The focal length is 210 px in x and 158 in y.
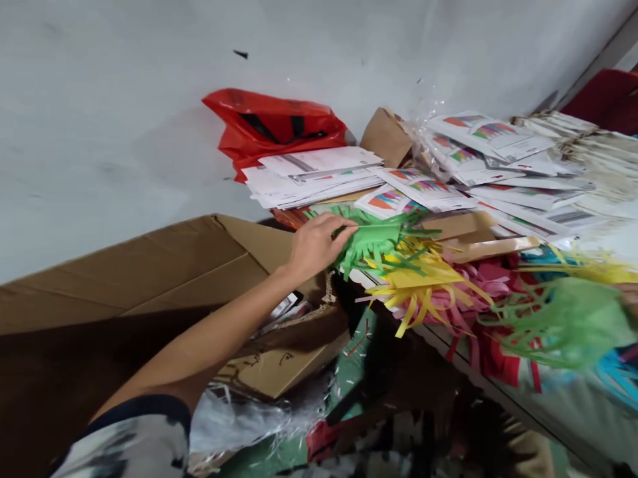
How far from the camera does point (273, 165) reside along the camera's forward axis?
1.852 ft

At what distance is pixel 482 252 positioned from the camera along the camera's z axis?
30.4 centimetres

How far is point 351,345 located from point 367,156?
109.7 cm

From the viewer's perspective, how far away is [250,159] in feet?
1.892

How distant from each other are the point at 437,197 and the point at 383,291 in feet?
0.994

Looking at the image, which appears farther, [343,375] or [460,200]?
[343,375]

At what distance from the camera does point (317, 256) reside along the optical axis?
32.0 cm

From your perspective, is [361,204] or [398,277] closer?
[398,277]

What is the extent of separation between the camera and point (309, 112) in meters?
0.477

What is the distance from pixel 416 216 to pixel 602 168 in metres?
0.645

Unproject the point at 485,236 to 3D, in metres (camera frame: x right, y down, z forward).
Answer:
(0.383, -0.007, 0.404)

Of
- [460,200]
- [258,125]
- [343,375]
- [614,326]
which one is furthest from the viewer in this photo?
[343,375]

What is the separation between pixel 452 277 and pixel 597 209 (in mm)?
466

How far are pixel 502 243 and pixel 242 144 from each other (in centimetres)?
61.0

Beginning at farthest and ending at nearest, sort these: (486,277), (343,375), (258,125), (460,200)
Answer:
(343,375)
(258,125)
(460,200)
(486,277)

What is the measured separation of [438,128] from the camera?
453mm

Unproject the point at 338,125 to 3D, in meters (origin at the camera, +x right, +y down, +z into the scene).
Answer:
(0.061, -0.450, 0.637)

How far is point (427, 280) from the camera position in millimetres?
310

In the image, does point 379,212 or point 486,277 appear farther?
point 379,212

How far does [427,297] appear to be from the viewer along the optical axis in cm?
30.4

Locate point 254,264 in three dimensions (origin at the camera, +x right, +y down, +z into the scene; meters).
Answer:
(-0.223, 0.123, 0.855)

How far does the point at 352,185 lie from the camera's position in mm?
541

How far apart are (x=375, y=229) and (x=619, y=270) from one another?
429mm
